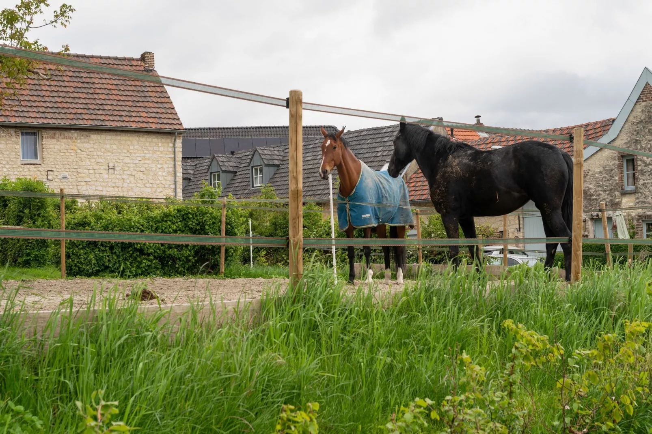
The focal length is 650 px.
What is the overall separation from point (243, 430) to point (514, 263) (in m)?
15.7

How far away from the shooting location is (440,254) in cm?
1419

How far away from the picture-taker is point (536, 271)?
6.14 metres

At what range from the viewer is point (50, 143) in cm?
2269

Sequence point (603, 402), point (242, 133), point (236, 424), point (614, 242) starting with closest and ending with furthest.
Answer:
point (236, 424), point (603, 402), point (614, 242), point (242, 133)

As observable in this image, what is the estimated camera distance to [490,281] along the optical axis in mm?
6109

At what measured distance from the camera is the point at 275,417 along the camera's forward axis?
11.0 feet

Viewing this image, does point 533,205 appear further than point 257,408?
Yes

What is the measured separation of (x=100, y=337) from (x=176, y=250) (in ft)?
34.9

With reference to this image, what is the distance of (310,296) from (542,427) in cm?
169

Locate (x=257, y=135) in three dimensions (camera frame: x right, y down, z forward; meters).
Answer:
(-6.83, -8.18, 65.38)

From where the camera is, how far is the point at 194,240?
4.39 m

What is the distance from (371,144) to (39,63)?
17332 millimetres

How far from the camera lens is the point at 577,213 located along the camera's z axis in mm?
6523

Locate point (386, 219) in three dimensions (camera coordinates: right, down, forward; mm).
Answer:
(741, 27, 7941)

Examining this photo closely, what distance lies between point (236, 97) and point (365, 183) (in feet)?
10.6

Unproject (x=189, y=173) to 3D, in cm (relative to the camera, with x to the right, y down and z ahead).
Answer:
(-867, -278, 4141)

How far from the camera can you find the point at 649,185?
22.5m

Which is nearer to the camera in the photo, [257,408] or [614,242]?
[257,408]

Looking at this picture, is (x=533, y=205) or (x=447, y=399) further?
(x=533, y=205)

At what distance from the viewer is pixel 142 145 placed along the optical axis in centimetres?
2405

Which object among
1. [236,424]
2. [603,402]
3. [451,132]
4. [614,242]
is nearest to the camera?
[236,424]

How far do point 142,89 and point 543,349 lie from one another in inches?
896
